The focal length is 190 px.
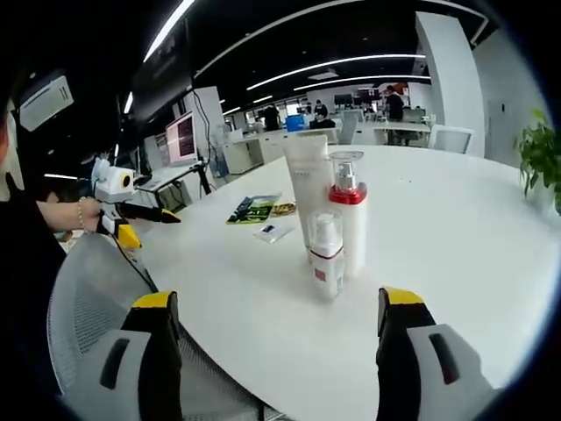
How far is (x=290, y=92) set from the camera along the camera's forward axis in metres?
4.843

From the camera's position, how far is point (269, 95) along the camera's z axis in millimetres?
4837

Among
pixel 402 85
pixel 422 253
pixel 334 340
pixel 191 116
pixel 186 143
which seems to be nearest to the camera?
pixel 334 340

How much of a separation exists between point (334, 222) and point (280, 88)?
5.952 metres

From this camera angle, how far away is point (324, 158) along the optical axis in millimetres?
195

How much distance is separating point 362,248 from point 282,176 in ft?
1.777

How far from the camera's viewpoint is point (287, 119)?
110.32 inches

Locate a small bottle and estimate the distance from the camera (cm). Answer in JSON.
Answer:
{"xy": [327, 256], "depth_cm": 17.3}

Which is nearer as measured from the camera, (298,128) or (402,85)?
(298,128)

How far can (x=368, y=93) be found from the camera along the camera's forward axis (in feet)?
12.577

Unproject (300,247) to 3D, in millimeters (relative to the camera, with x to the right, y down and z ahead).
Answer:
(40, 65, 325)

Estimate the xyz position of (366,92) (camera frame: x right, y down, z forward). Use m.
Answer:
(2.410, -3.216, 3.850)

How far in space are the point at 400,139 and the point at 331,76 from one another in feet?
10.830

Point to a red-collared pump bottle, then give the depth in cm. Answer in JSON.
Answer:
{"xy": [347, 218], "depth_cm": 18.8}

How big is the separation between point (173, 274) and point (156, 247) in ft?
0.575

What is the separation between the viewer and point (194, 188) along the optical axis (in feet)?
7.149

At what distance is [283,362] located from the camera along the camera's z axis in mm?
150

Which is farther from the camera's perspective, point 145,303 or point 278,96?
point 278,96

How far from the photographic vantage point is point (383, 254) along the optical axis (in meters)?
0.256

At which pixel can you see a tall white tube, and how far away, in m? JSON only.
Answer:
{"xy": [308, 189], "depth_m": 0.223}
